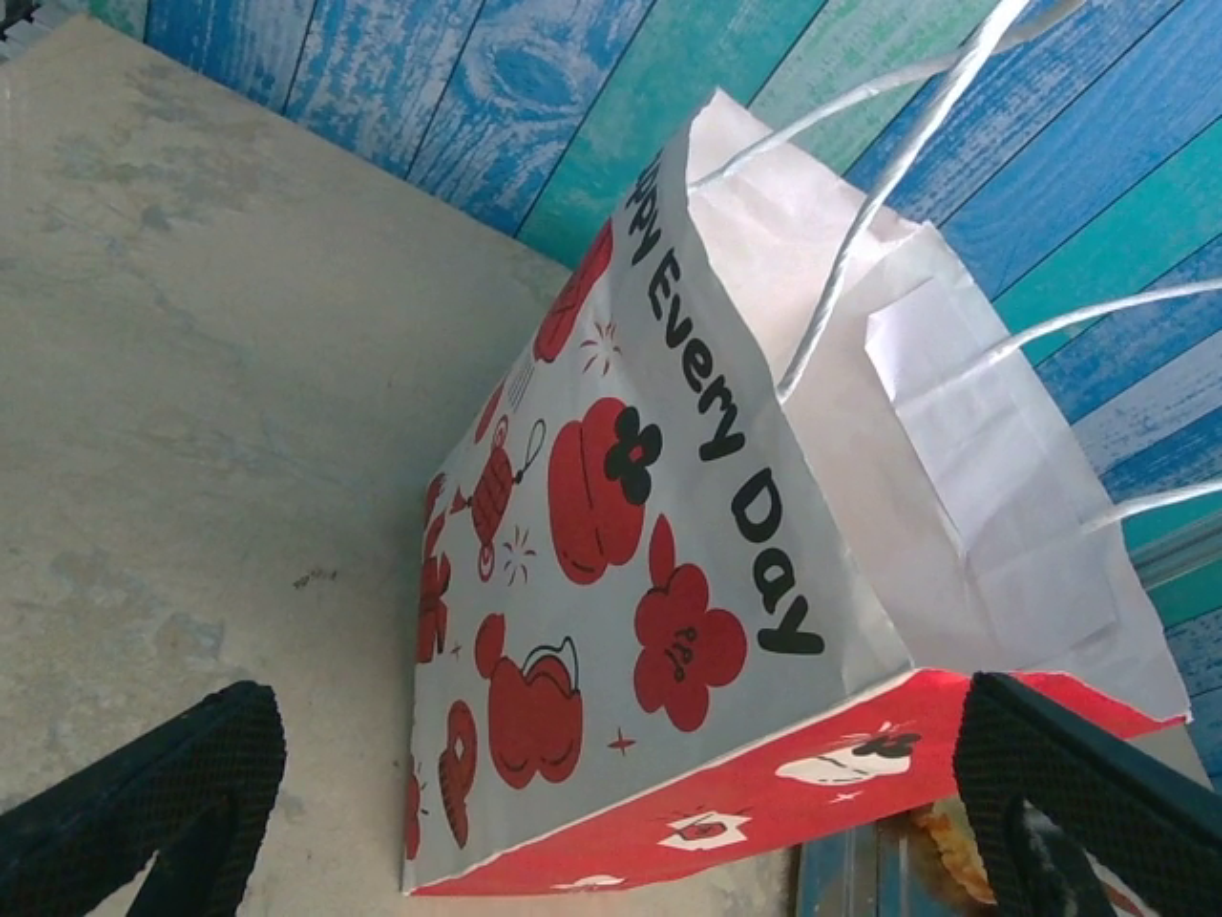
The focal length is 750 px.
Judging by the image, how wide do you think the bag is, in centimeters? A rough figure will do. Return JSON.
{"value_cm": 26}
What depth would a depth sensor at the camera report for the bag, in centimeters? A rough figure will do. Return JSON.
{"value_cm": 18}
